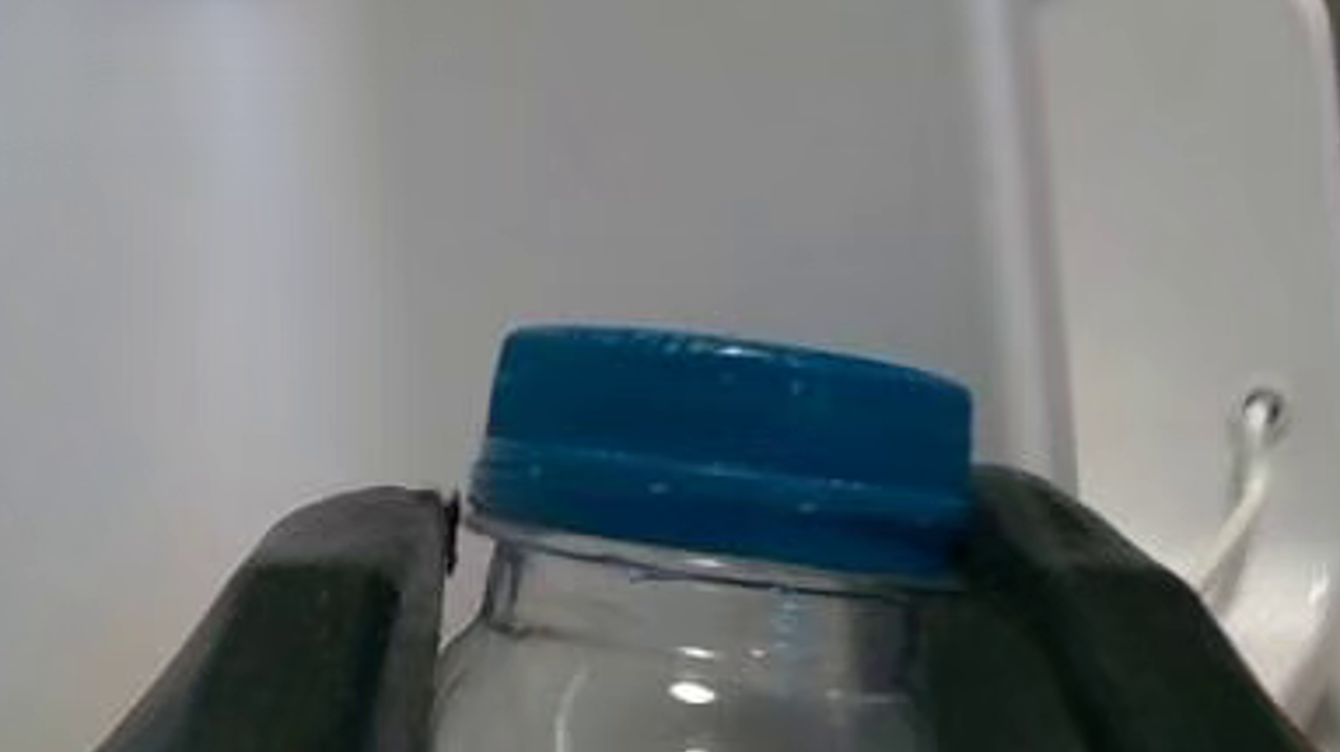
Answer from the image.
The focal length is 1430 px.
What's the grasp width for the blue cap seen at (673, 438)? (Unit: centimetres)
Around 1.2cm across.
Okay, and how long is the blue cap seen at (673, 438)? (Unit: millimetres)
That's around 29mm.
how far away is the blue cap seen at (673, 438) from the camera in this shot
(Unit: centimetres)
Roughly 8.2cm from the viewpoint.
